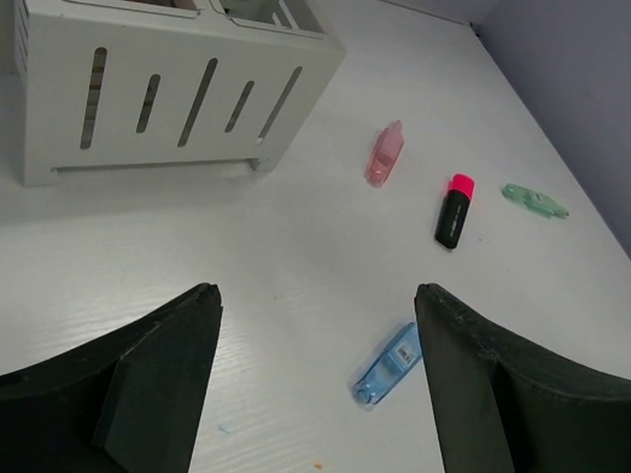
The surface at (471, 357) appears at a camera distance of 8.9 centimetres.
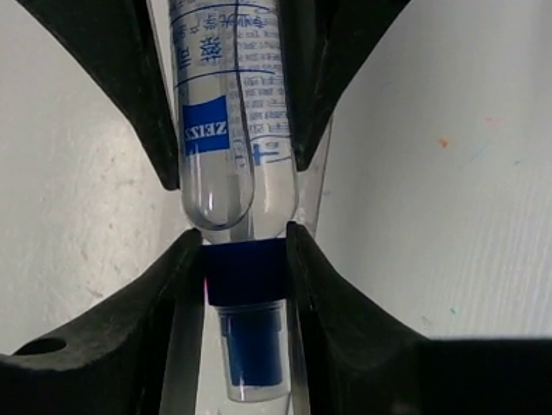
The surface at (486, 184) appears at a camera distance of 31.7 centimetres.
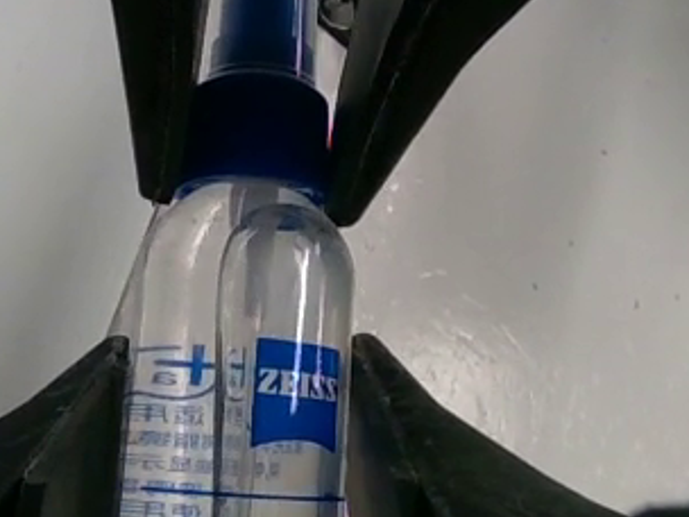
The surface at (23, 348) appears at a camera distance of 31.6 centimetres.
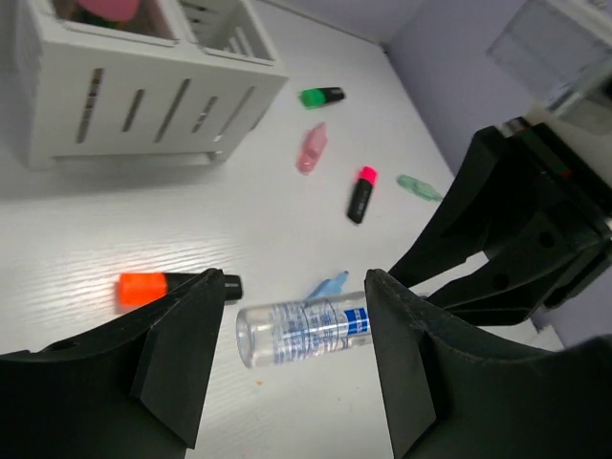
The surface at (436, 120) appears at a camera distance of 85.5 centimetres.
